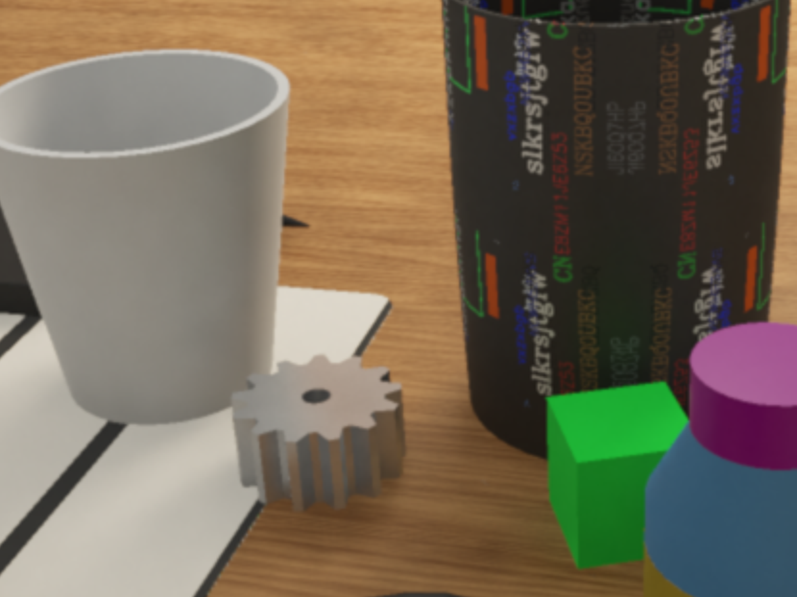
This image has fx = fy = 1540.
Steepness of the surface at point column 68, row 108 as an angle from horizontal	81°
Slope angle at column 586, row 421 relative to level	0°
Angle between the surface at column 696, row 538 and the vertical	27°
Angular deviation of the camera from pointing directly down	63°
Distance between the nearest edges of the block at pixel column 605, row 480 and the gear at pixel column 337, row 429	41 millimetres
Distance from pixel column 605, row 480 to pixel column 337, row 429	74 millimetres
